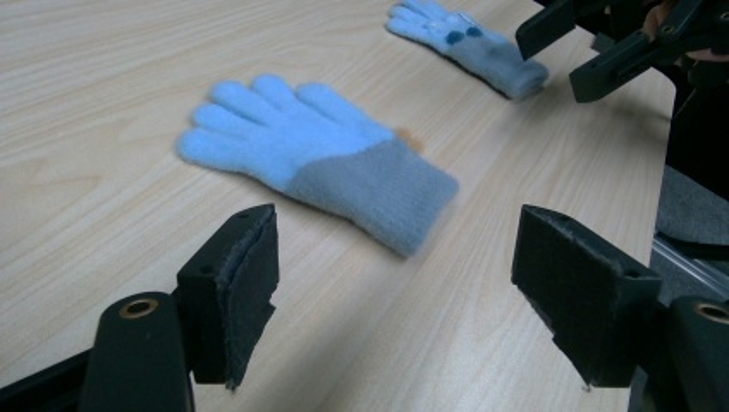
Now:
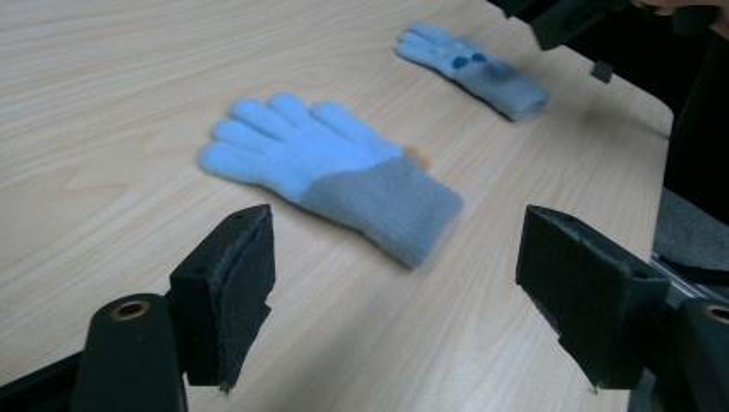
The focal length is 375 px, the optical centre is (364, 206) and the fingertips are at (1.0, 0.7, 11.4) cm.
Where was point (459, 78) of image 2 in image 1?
[454, 54]
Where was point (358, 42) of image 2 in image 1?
[347, 18]
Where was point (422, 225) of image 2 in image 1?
[415, 212]
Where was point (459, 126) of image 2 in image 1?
[454, 105]
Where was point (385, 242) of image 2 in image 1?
[377, 231]
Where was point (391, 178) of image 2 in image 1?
[382, 162]
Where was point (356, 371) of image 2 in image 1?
[348, 367]
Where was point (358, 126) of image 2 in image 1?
[347, 107]
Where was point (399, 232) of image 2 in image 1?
[391, 220]
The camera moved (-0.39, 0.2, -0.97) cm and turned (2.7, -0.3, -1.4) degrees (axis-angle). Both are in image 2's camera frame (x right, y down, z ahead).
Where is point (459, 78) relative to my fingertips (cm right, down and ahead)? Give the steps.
Match in image 1: (454, 54)
Lens distortion: small
With the camera's turn undone = (454, 54) rotated by (-2.7, 0.3, 1.4) degrees = (458, 76)
Shift in y = 76 - 78 = -2 px, too small to triangulate
Depth by eye: about 29.9 cm
Right of the camera = (x - centre x) * depth / focal length = (459 - 364) * 29.9 / 375 = 7.6 cm
Down from the camera = (y - centre y) * depth / focal length = (78 - 206) * 29.9 / 375 = -10.2 cm
From the fingertips = (right, down, depth) - fingertips = (7.6, -10.2, 29.9) - (1.0, 0.7, 11.4) = (6.6, -10.9, 18.5) cm
If I closed now, would that point be between the fingertips? no
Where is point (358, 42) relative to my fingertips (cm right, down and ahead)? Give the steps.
Match in image 1: (347, 18)
Lens distortion: small
With the camera's turn undone = (347, 18) rotated by (-2.7, 0.3, 1.4) degrees = (354, 39)
Shift in x = 354 - 358 = -4 px, too small to triangulate
Depth by eye: about 30.5 cm
Right of the camera: about -0.5 cm
Down from the camera: about -13.5 cm
From the fingertips = (right, down, depth) - fingertips = (-0.5, -13.5, 30.5) - (1.0, 0.7, 11.4) = (-1.5, -14.2, 19.1) cm
If I closed now, would that point be between the fingertips? no
